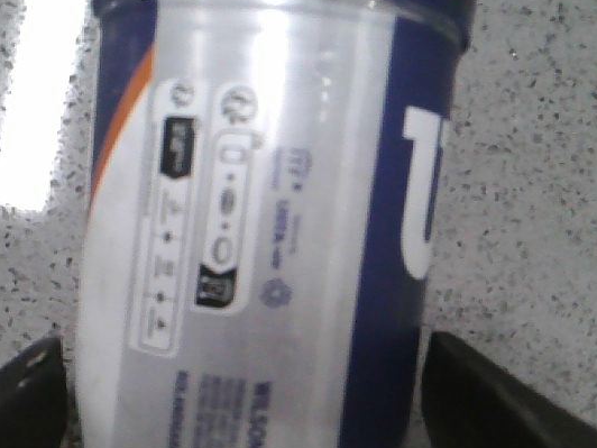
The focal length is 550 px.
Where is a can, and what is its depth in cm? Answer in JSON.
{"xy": [275, 101], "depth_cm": 7.7}
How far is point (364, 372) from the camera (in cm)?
8.5
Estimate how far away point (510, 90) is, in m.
0.17
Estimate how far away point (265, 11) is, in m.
0.08
